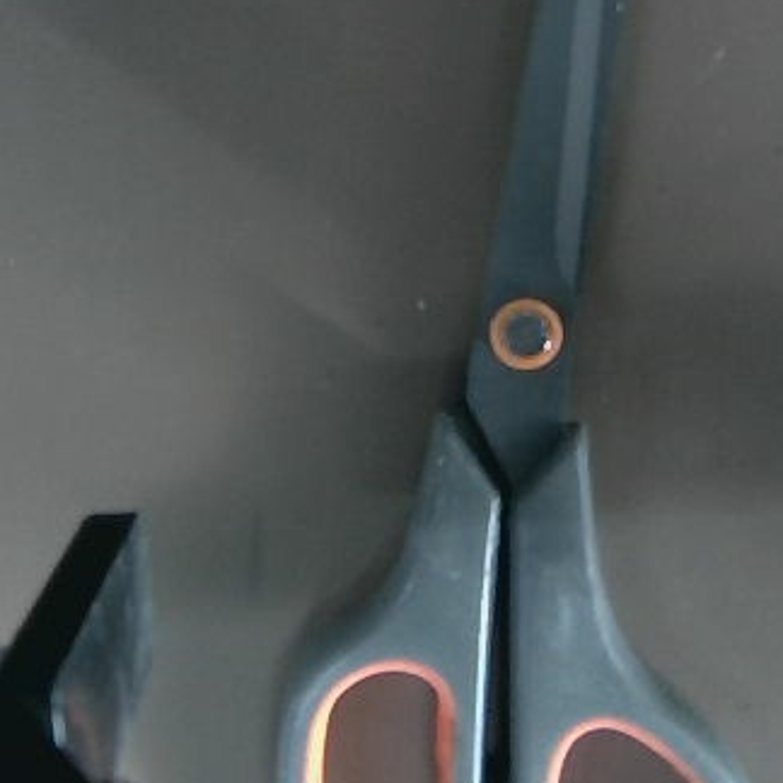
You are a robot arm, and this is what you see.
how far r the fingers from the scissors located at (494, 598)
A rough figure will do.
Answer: It measures 2 centimeters.
